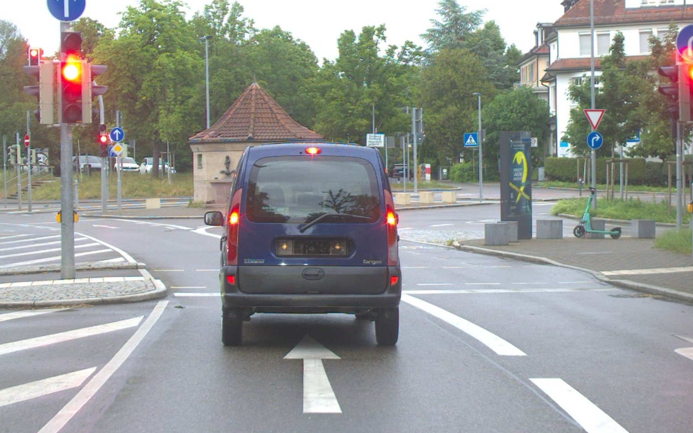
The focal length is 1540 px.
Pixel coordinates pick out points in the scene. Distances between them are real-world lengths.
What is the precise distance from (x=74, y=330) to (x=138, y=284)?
4.63 meters

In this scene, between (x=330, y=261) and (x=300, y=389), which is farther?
(x=330, y=261)

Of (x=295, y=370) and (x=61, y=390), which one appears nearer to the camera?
(x=61, y=390)

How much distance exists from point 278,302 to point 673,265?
12927 mm

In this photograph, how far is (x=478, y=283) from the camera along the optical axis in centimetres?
2209

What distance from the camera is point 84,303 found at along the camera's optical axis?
18.4 m

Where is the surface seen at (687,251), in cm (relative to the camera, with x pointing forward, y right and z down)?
(2760, 609, 63)

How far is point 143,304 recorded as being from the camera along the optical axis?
18.6 metres

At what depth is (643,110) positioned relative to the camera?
57126 millimetres

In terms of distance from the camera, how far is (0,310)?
1845cm

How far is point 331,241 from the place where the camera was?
43.9 ft

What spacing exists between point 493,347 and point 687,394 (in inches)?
120

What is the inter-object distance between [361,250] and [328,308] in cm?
57

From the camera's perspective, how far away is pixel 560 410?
33.9ft

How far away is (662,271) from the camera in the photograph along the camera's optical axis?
2417cm

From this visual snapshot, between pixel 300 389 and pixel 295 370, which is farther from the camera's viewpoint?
pixel 295 370

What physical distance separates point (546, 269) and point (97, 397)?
51.3 ft

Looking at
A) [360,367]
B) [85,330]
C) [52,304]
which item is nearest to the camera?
[360,367]

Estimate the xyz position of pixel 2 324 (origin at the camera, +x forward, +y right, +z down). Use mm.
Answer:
(16832, -3755, 1170)

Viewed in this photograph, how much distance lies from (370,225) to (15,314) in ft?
20.4

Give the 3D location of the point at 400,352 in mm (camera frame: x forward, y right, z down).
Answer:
(13680, 479, 1200)

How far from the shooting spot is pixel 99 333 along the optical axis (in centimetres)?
1547

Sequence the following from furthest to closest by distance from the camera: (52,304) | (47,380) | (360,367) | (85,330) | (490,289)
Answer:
(490,289) → (52,304) → (85,330) → (360,367) → (47,380)
